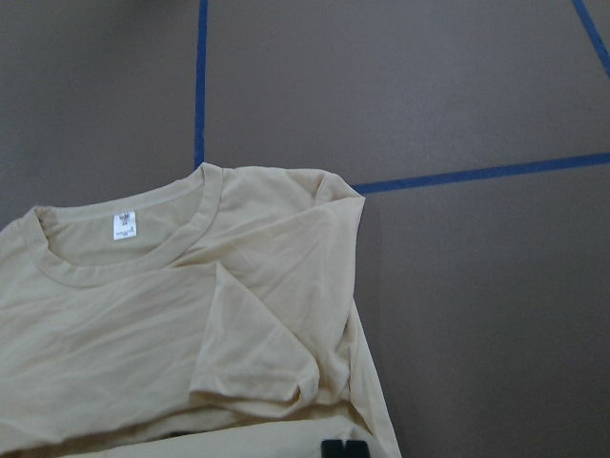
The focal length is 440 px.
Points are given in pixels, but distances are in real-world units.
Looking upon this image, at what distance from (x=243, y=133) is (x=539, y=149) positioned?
0.272m

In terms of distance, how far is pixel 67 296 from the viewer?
37.6 centimetres

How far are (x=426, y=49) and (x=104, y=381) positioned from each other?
42.6 centimetres

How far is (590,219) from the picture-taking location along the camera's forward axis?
0.353 meters

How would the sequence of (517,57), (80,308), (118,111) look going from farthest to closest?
1. (118,111)
2. (517,57)
3. (80,308)

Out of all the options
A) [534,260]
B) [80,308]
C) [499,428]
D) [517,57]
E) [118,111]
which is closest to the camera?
[499,428]

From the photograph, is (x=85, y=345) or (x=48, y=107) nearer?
(x=85, y=345)

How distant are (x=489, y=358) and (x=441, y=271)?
0.236 feet

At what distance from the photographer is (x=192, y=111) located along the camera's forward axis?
45.4 centimetres

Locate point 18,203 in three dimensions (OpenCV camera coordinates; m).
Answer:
(-0.282, -0.023, 0.431)

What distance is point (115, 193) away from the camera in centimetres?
42.1

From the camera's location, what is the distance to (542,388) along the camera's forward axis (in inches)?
12.04

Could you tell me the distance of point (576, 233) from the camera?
0.350 meters

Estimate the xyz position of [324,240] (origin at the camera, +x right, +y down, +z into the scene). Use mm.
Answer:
(15, 11, 365)

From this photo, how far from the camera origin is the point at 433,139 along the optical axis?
1.325 ft

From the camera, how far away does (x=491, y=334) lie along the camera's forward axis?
0.326 m

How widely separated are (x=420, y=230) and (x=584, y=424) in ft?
0.573

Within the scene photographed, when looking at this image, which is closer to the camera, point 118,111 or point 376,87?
point 376,87

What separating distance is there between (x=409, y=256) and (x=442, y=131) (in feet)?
0.421

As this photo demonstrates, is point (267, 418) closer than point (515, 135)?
Yes

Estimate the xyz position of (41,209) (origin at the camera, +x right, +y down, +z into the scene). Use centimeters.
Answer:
(-24.7, -1.7, 41.1)

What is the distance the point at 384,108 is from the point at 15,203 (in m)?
0.372

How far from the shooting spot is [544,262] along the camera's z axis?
34.3 cm
